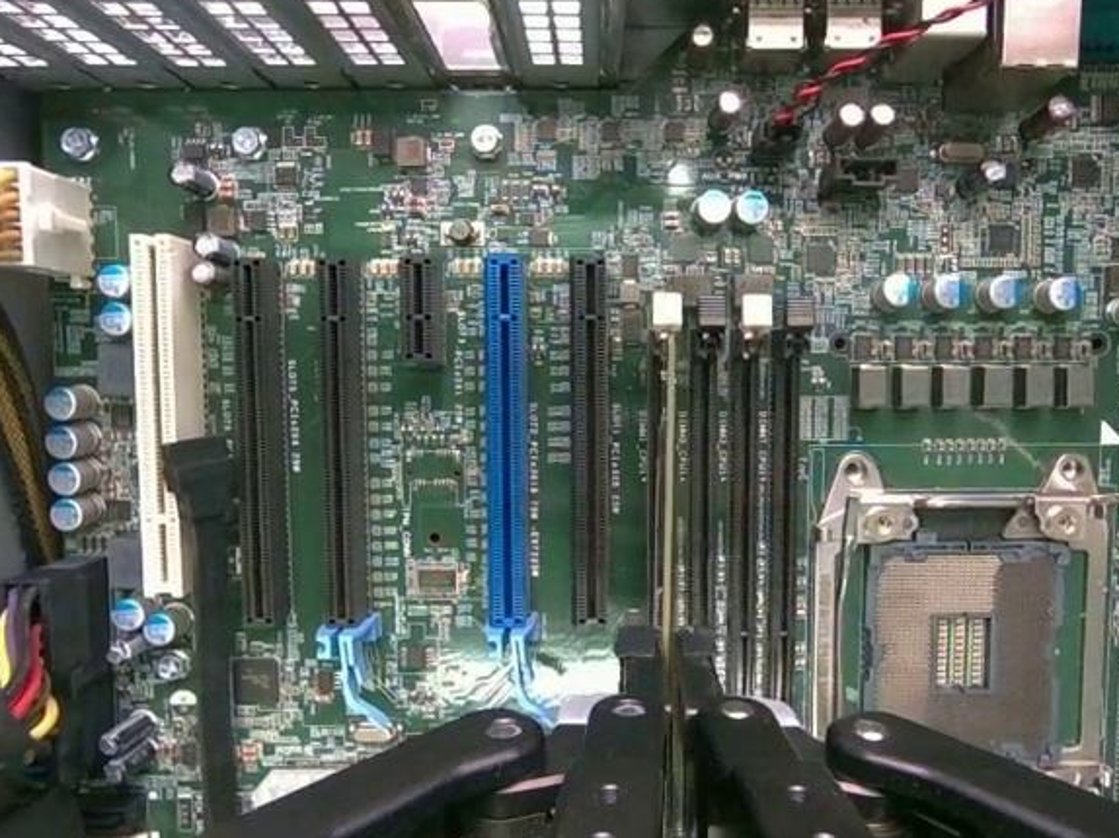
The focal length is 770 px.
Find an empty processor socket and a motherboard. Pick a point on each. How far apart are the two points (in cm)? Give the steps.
Empty processor socket: at (962, 642), depth ≈ 19.7 cm
Motherboard: at (461, 193), depth ≈ 19.1 cm
Offset in the image plane ≈ 17.1 cm
Depth offset = 19.7 − 19.1 = 0.6 cm
Total distance = √(offset in the image plane² + depth offset²) = √(17.1² + 0.6²) = 17.1 cm
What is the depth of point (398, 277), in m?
0.192
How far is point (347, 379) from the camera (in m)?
0.190
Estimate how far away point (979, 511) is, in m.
0.196
